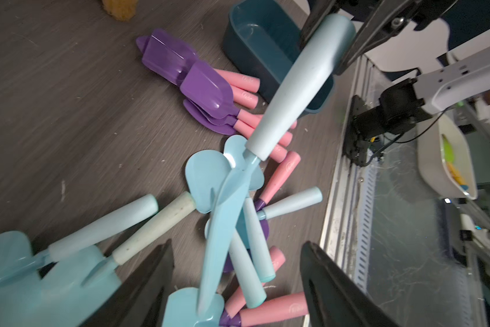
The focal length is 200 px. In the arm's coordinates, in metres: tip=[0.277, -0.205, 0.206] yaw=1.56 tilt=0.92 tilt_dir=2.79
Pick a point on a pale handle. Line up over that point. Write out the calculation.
Pale handle: at (178, 209)
Where the gripper would land: (210, 249)
Offset right in the image: about -0.004 m
Offset up in the image: about 0.032 m
Image right, in the arm's axes = (cos(yaw), sin(yaw)) = (cos(1.56), sin(1.56)) = (0.011, 1.000)
Image up, in the arm's axes = (-sin(yaw), cos(yaw)) = (-1.000, 0.011)
Move = offset right * image right + offset up * image up = -0.004 * (0.011, 1.000) + 0.032 * (-1.000, 0.011) = (-0.032, -0.004) m
New position = tip + move = (0.277, -0.205) + (-0.032, -0.004) = (0.245, -0.209) m
Length of the move = sqrt((-0.032)^2 + (-0.004)^2) = 0.032 m
Lined up before the move (within 0.02 m)? 0.032 >= 0.02, so no
